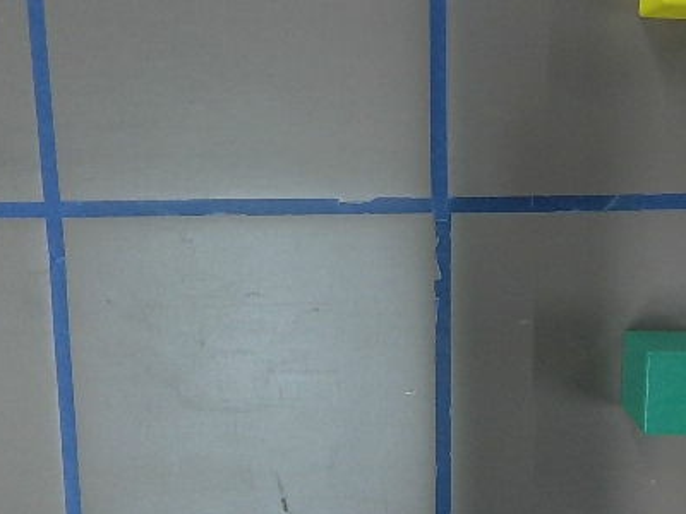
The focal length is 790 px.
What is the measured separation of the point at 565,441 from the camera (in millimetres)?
501

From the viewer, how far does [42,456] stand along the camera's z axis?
0.533 meters

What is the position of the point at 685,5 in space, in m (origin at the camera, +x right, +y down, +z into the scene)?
(0.185, -0.136, 0.416)

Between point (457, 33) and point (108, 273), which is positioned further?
point (108, 273)

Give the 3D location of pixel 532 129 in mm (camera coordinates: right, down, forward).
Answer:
(114, -77, 472)

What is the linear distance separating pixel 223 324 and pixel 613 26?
0.300 metres

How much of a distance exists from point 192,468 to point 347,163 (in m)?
0.223

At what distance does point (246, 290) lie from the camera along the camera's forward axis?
0.504 m

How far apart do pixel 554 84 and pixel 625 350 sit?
16.9 centimetres

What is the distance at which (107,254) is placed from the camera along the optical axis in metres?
0.508

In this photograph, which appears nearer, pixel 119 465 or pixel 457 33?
pixel 457 33

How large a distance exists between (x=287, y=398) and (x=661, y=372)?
0.750 ft

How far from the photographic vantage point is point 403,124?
1.571 ft

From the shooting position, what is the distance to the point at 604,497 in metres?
0.505

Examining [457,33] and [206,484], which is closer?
[457,33]

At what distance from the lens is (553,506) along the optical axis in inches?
20.03

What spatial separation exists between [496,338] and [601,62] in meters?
0.180

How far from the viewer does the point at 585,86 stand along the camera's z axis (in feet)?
1.527

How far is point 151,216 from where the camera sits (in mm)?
501

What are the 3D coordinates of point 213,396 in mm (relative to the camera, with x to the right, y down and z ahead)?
(-83, 90, 517)

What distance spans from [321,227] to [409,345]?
9.3 cm
